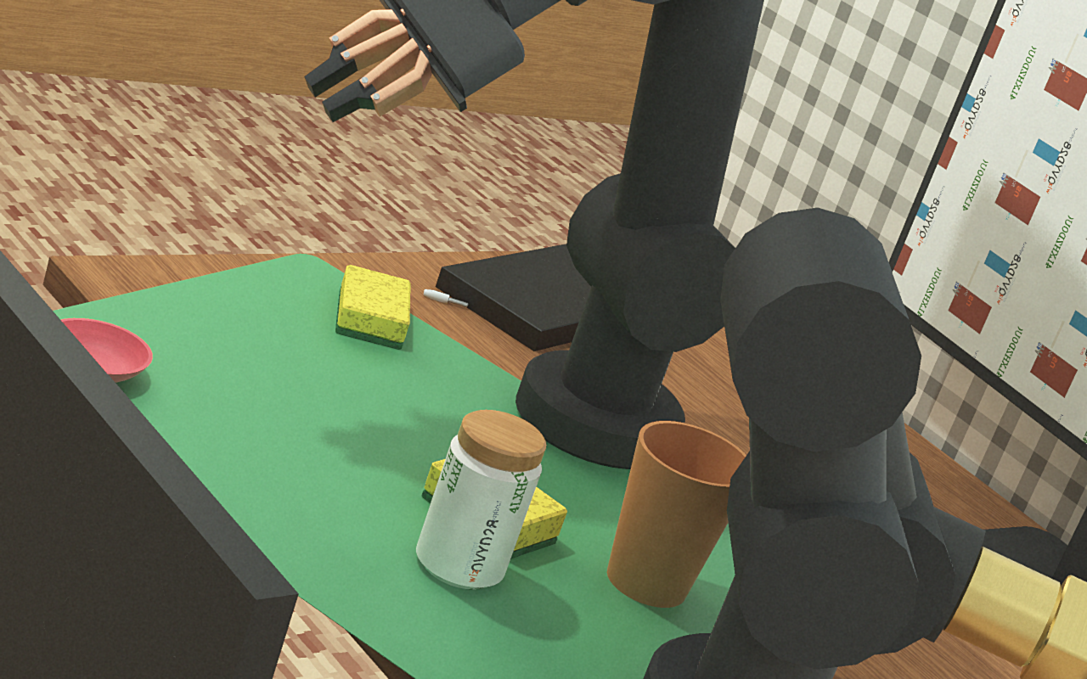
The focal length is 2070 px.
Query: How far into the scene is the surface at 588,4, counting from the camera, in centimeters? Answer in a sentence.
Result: The picture puts the surface at 588,4 at a depth of 502 cm.
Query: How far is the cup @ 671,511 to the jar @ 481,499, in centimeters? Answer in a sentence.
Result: The Euclidean distance from the cup @ 671,511 to the jar @ 481,499 measures 14 cm.
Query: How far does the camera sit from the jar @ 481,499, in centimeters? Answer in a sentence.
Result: The range from the camera to the jar @ 481,499 is 136 cm.
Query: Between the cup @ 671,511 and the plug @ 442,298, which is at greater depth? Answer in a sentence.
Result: From the camera's viewpoint, the farther of the cup @ 671,511 and the plug @ 442,298 is the plug.
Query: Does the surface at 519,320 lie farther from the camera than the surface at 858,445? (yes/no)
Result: Yes.
